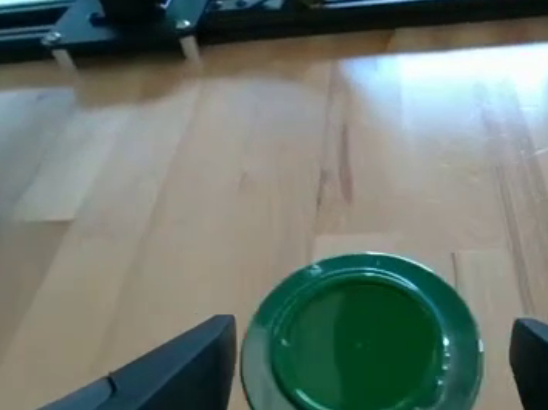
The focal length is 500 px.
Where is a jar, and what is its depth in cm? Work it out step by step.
Location: (360, 346)
Opposite edges: (244, 389), (477, 386)
Span in pixels = √((477 − 244)² + (389 − 386)²) = 233 px
Physical span ≈ 4.1 cm
Distance from the camera = focal length × physical span ÷ span in pixels = 500 × 4.1 ÷ 233 = 8.8 cm
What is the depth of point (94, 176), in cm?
31.0
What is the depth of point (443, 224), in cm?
25.1
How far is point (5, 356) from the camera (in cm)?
23.0
